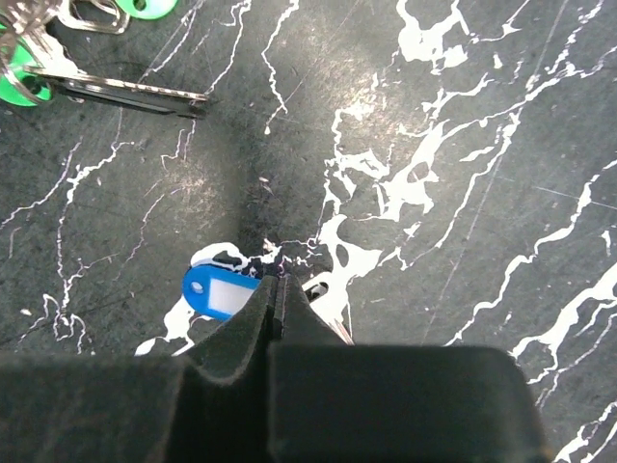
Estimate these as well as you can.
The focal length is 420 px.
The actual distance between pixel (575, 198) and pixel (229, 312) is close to 14.3 cm.
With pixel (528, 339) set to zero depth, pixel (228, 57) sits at -4.4 cm.
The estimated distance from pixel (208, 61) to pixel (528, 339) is 17.4 cm.
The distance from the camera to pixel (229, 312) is 16.5 cm.
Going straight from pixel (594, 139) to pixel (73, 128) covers 19.1 cm.
